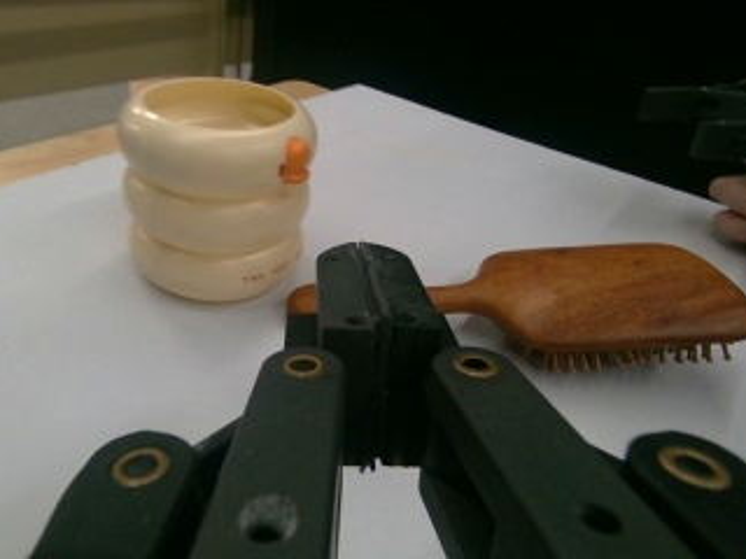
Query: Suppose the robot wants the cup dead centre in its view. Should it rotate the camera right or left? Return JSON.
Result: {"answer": "left"}
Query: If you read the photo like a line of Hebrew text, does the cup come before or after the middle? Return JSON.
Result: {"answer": "after"}
